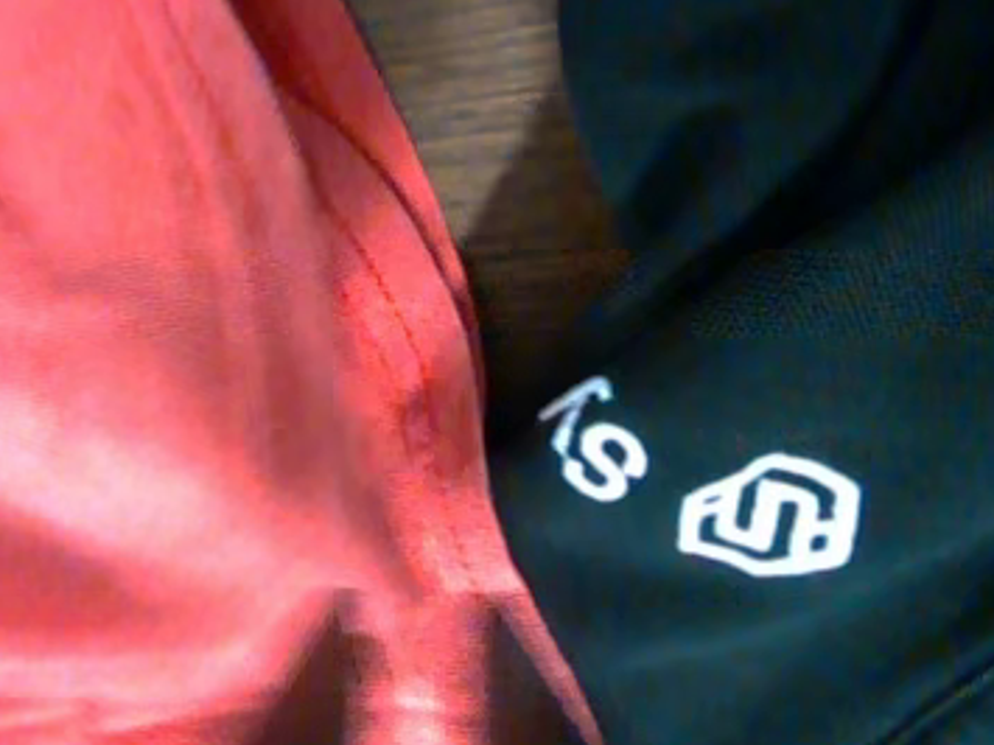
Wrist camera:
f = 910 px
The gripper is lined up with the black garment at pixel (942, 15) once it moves 0.06 m right and 0.06 m up.
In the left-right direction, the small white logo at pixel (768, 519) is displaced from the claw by 0.05 m right.
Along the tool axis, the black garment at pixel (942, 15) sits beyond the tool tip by 0.03 m.
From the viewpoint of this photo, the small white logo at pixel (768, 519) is 0.12 m away.
